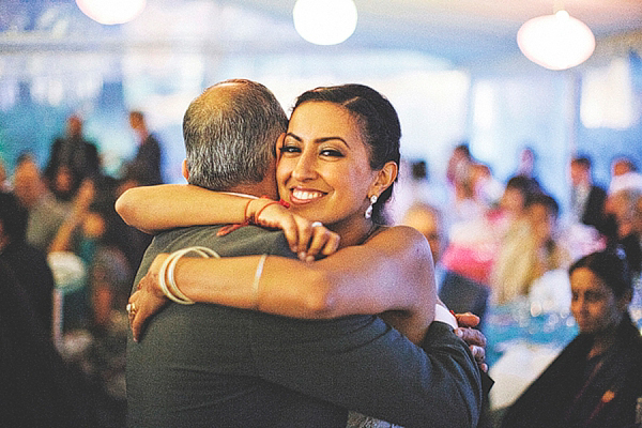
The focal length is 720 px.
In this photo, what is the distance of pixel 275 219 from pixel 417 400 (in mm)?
423

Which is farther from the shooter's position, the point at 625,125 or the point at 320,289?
the point at 625,125

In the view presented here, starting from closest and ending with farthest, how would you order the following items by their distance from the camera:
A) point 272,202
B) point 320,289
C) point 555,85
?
point 320,289 < point 272,202 < point 555,85

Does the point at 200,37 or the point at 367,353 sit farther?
the point at 200,37

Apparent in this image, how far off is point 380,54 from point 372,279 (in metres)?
7.04

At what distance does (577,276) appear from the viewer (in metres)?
3.15

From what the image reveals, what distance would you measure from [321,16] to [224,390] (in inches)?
148

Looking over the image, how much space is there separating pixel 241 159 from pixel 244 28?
21.3 ft

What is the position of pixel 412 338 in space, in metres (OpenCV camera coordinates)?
(0.20, 0.27, 1.54)

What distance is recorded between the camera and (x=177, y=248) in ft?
4.58

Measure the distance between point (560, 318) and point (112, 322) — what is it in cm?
310

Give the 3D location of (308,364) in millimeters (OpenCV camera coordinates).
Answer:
(-21, 257, 1233)

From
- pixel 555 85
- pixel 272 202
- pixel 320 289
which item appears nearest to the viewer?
pixel 320 289

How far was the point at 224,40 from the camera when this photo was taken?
7.61 metres

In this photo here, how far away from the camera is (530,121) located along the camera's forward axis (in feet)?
27.8

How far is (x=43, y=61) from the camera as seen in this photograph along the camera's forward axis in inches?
289

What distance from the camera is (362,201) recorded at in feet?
5.64

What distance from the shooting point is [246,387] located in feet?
4.23

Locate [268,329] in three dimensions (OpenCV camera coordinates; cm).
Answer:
(-9, 19, 122)

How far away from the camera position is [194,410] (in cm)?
130

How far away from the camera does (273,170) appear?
154 cm

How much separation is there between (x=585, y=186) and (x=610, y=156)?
1158mm
